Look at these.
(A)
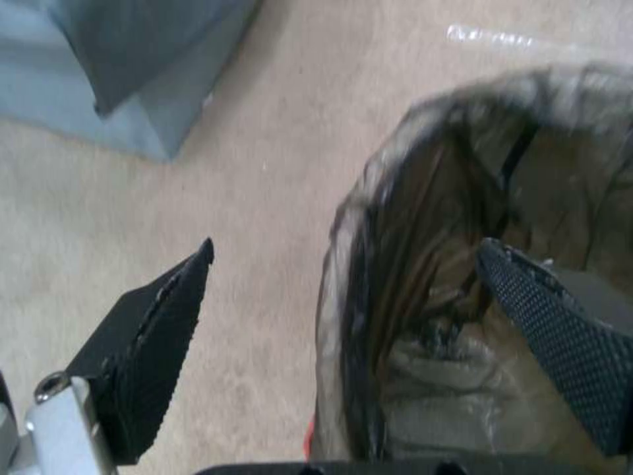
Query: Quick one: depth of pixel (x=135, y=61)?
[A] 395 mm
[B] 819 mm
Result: A
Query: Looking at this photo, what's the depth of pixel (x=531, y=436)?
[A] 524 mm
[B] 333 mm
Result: B
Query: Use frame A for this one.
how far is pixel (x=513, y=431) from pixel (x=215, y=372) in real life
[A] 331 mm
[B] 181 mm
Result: A
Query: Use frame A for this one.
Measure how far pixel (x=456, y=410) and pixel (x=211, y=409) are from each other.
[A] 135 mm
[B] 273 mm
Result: B
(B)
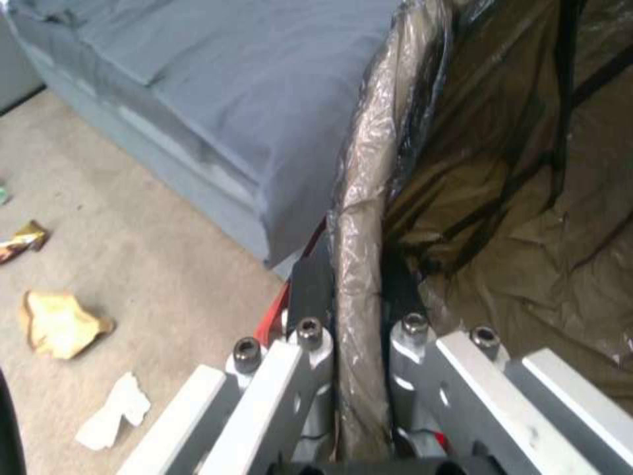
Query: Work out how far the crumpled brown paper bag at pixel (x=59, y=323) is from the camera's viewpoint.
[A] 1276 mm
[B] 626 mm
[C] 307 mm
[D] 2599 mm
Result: B
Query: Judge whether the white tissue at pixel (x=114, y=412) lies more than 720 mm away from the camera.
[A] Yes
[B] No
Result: B
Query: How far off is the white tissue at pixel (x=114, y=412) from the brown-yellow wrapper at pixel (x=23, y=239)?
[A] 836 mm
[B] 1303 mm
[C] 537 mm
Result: C
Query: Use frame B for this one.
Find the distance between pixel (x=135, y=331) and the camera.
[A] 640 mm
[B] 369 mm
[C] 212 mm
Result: A
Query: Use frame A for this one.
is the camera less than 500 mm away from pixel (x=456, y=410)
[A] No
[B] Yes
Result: B
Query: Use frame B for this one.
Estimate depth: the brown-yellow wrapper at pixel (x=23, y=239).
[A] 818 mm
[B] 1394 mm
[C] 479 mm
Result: A
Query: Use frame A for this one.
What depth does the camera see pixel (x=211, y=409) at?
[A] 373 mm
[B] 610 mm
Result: A
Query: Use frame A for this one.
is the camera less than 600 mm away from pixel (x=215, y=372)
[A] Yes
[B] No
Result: A
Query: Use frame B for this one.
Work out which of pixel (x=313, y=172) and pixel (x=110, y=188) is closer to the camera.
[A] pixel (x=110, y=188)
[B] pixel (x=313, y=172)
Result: B
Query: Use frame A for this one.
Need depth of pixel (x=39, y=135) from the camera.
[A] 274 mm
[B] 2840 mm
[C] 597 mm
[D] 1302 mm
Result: C
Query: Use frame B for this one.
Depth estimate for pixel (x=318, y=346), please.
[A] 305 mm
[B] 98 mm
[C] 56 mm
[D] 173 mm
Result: B
